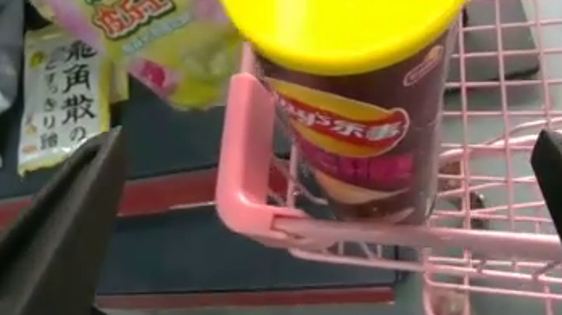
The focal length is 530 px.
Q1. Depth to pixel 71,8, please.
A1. 44.8 centimeters

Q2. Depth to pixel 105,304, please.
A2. 105.8 centimeters

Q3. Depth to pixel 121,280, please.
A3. 100.4 centimeters

